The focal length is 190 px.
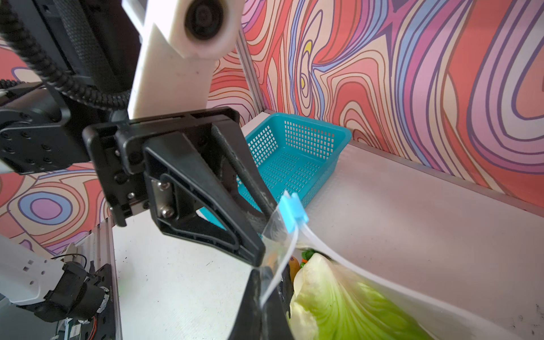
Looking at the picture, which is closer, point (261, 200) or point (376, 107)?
point (261, 200)

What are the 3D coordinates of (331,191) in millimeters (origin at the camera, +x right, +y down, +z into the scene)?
(175, 51, 477)

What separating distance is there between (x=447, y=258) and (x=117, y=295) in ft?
2.31

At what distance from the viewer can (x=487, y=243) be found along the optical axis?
0.32 metres

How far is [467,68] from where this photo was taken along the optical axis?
0.33 meters

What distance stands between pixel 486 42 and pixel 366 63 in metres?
0.19

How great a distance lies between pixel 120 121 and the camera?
10.8 centimetres

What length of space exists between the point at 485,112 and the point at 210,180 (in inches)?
19.57

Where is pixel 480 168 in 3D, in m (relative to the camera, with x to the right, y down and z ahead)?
(0.445, -0.001, 0.386)

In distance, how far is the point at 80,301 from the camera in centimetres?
41.1

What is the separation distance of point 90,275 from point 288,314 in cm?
56.6

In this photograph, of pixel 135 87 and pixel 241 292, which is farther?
pixel 241 292

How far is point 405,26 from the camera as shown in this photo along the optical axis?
35.7 cm

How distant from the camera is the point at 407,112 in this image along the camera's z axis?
1.428ft

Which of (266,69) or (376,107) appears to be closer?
(376,107)

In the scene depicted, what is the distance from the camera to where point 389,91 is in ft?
1.44

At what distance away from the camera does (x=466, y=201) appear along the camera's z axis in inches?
14.67
